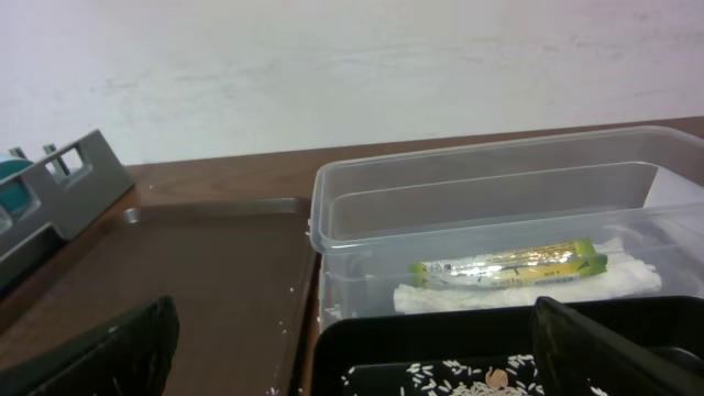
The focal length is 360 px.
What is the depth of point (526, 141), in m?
0.325
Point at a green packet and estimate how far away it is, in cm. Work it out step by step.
Pixel: (565, 262)
Opposite edges: (416, 283), (605, 255)
Apparent size = sqrt((605 - 416)^2 + (283 - 255)^2) = 191 px
True size ≈ 13.5 cm
Distance = focal length * true size / apparent size = 360 * 13.5 / 191 = 25.4 cm
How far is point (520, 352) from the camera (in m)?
0.253
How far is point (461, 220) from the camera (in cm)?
36.7
